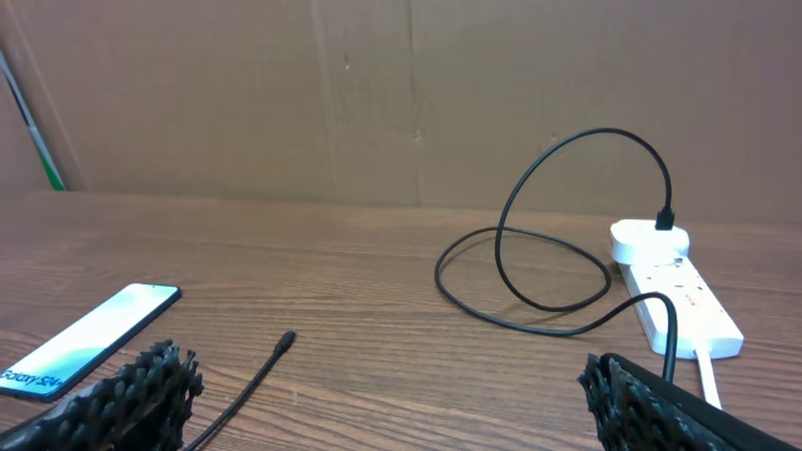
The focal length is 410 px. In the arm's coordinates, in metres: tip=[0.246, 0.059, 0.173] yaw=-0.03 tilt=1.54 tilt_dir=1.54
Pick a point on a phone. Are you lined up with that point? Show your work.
Phone: pixel (43, 376)
Where the gripper would land, going straight down: below the picture
Offset right in the picture ~ -0.323 m
Offset up in the picture ~ 0.186 m
Picture right, in the arm's axes = (cos(yaw), sin(yaw)) = (cos(-0.03), sin(-0.03)) = (1.000, -0.030)
Picture up, in the arm's axes = (-sin(yaw), cos(yaw)) = (0.030, 1.000)
Move = offset right * picture right + offset up * picture up = -0.323 * (1.000, -0.030) + 0.186 * (0.030, 1.000) = (-0.317, 0.196) m
Goal = tip + move = (0.246, 0.059) + (-0.317, 0.196) = (-0.071, 0.255) m
Length of the move = sqrt((-0.317)**2 + 0.196**2) = 0.373 m
Lined up (within 0.02 m)? 0.373 >= 0.02, so no
